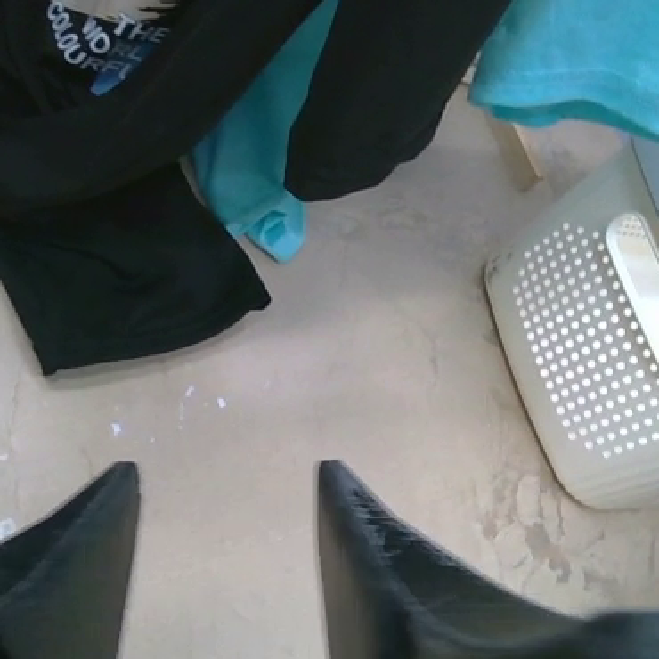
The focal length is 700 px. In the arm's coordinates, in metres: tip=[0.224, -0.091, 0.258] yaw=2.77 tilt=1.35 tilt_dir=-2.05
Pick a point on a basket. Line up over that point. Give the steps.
Basket: pixel (658, 303)
Going straight down, the gripper lands at: (36, 620)
Offset right in the image ≈ 0.334 m
Offset up in the image ≈ 0.188 m
Image right, in the arm's axes = (cos(yaw), sin(yaw)) = (cos(2.77), sin(2.77)) = (-0.932, 0.363)
Image up, in the arm's axes = (-sin(yaw), cos(yaw)) = (-0.363, -0.932)
Move = offset right × image right + offset up × image up = 0.334 × (-0.932, 0.363) + 0.188 × (-0.363, -0.932) = (-0.380, -0.054) m
New position = tip + move = (0.224, -0.091) + (-0.380, -0.054) = (-0.156, -0.145) m
Distance to move = √((-0.380)² + (-0.054)²) = 0.384 m
Lined up already (within 0.02 m)? 0.384 ≥ 0.02, so no
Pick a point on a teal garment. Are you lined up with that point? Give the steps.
Teal garment: pixel (642, 31)
Going straight down, the gripper lands at: (36, 620)
Offset right in the image ≈ 0.175 m
Offset up in the image ≈ 0.211 m
Image right, in the arm's axes = (cos(yaw), sin(yaw)) = (cos(2.77), sin(2.77)) = (-0.932, 0.363)
Image up, in the arm's axes = (-sin(yaw), cos(yaw)) = (-0.363, -0.932)
Move = offset right × image right + offset up × image up = 0.175 × (-0.932, 0.363) + 0.211 × (-0.363, -0.932) = (-0.240, -0.133) m
New position = tip + move = (0.224, -0.091) + (-0.240, -0.133) = (-0.016, -0.224) m
Distance to move = √((-0.240)² + (-0.133)²) = 0.274 m
Lined up (within 0.02 m)? 0.274 ≥ 0.02, so no
